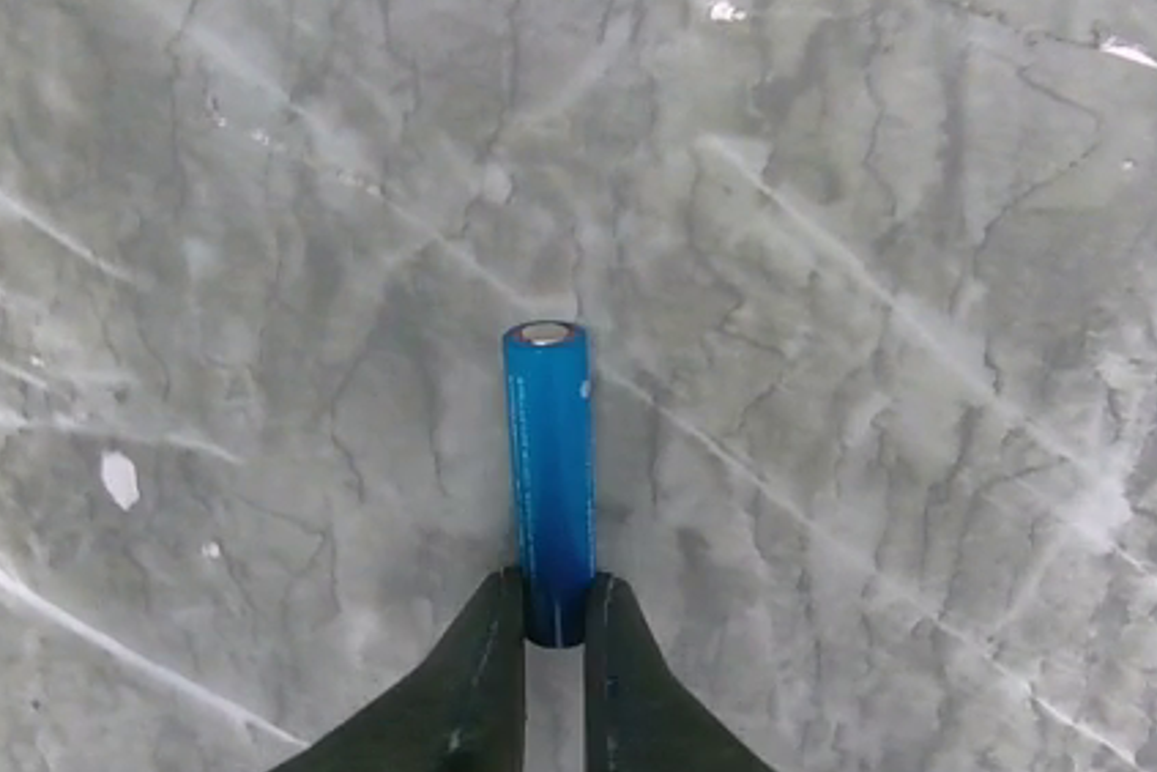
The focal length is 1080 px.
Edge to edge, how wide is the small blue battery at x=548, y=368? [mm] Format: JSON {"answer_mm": 10}
